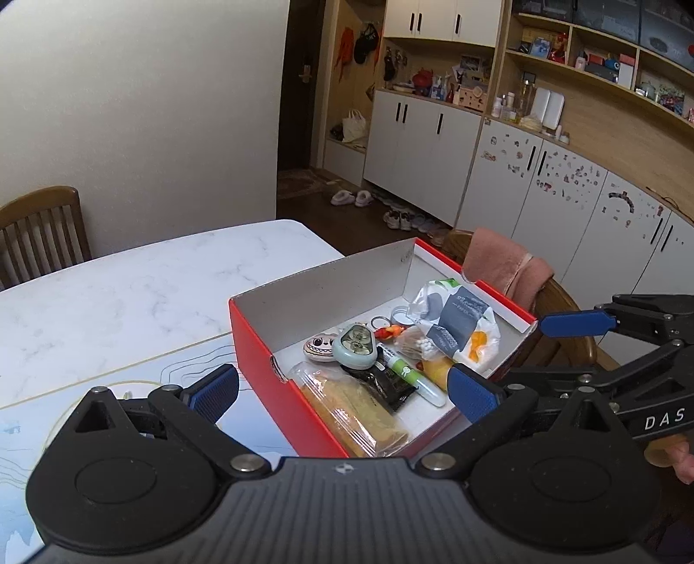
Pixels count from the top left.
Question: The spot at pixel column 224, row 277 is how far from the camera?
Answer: 499 millimeters

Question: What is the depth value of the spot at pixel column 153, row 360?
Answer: 353 millimeters

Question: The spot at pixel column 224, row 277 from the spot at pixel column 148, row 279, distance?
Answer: 134 millimeters

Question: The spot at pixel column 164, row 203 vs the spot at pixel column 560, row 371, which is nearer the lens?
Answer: the spot at pixel column 560, row 371

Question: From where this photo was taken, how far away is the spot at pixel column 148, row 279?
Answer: 472 millimeters

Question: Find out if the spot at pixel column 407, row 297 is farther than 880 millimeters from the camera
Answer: no

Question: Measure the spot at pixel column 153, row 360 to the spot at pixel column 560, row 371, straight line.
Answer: 414 millimeters

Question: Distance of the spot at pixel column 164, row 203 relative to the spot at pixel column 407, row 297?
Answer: 1067 millimeters

